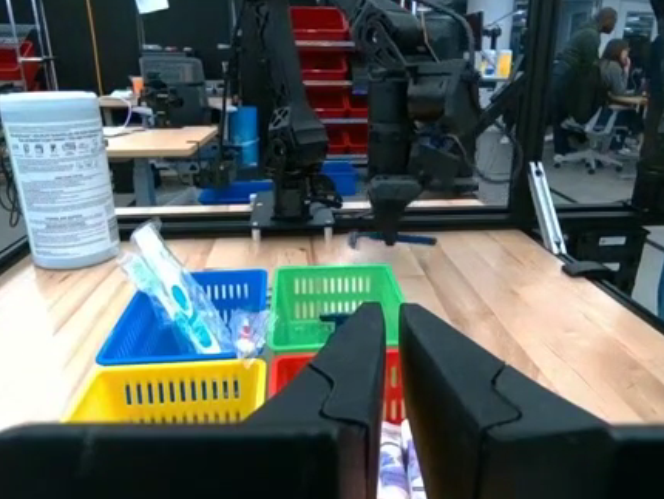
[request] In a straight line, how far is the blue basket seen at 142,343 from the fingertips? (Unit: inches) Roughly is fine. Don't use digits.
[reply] thirteen inches
